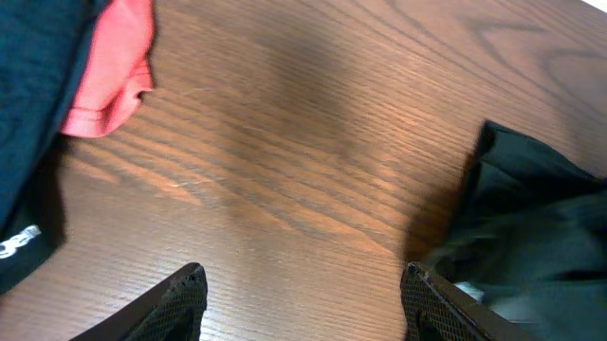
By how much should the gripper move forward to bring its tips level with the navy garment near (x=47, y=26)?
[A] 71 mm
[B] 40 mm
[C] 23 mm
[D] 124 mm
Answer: [D]
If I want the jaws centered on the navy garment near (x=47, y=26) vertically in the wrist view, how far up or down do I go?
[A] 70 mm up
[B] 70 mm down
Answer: [A]
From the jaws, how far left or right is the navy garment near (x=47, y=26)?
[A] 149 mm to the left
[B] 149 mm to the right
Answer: [A]
